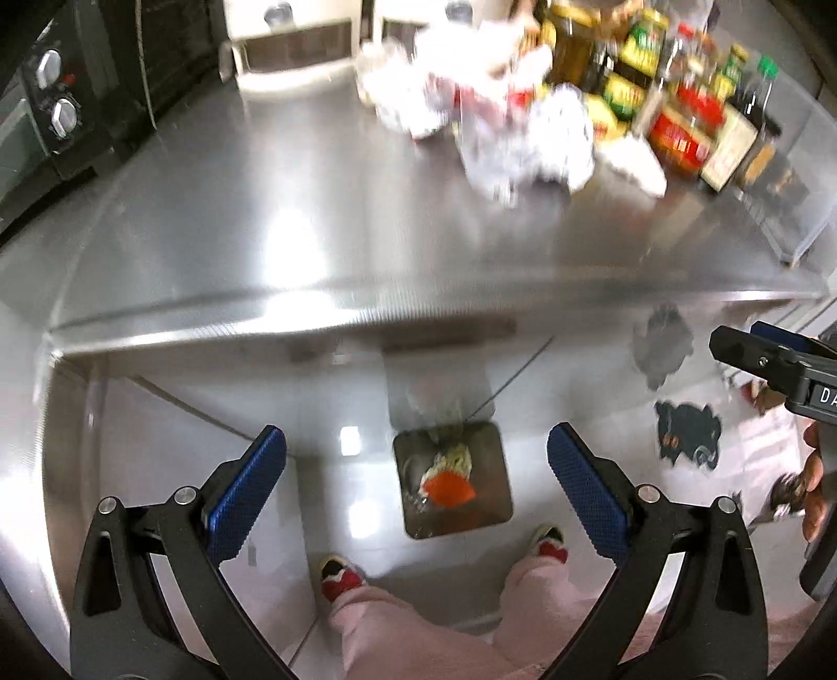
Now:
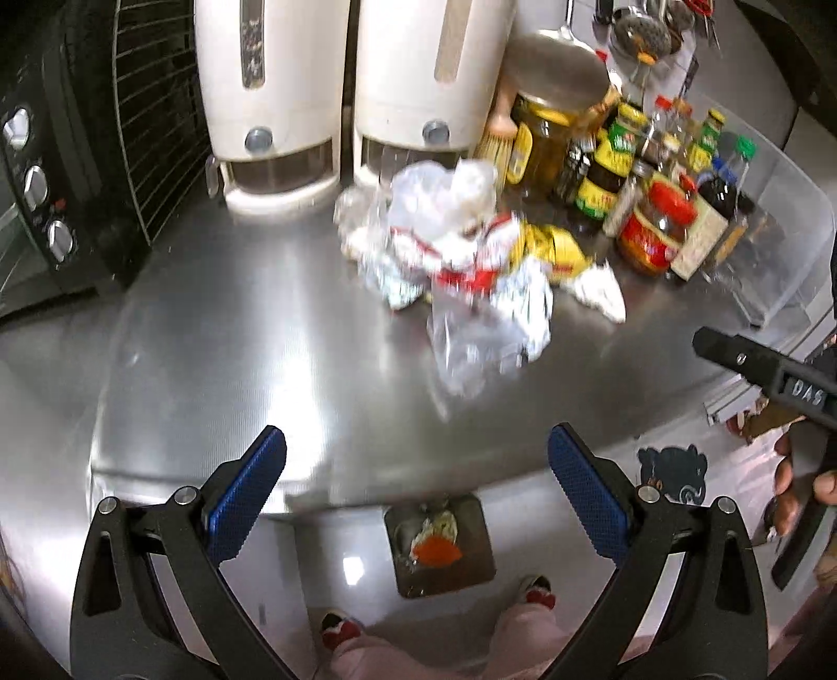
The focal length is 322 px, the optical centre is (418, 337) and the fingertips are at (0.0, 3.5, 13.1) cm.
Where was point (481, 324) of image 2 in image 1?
[517, 138]
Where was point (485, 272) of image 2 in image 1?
[518, 94]
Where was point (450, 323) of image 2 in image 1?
[482, 135]
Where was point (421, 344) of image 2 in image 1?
[447, 177]
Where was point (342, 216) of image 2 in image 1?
[361, 67]
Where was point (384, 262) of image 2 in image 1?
[406, 99]
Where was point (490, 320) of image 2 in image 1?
[526, 138]
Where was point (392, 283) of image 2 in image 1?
[414, 115]
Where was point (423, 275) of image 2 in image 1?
[450, 98]
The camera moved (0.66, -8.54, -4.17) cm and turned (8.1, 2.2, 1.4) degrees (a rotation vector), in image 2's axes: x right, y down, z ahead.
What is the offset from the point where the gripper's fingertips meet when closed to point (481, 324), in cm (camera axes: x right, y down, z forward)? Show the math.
In image 1: (517, 138)
Lens distortion: too large to triangulate
Depth by eye ≈ 21.1 cm
Right of the camera = (x - centre x) · depth / focal length = (481 - 418) · 21.1 / 322 = 4.1 cm
Down from the camera = (y - centre y) · depth / focal length = (324 - 337) · 21.1 / 322 = -0.9 cm
Offset = (right, down, depth) - fingertips = (4.1, -0.9, 21.1) - (0.0, 3.5, 13.1) = (4.1, -4.4, 8.0) cm
Between the fingers? no
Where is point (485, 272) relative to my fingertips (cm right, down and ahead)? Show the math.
In image 1: (518, 94)
Lens distortion: too large to triangulate
Depth by eye ≈ 21.8 cm
Right of the camera ≈ 4.7 cm
Down from the camera ≈ -4.5 cm
Offset = (right, down, depth) - fingertips = (4.7, -4.5, 21.8) - (0.0, 3.5, 13.1) = (4.7, -8.0, 8.7) cm
Between the fingers? no
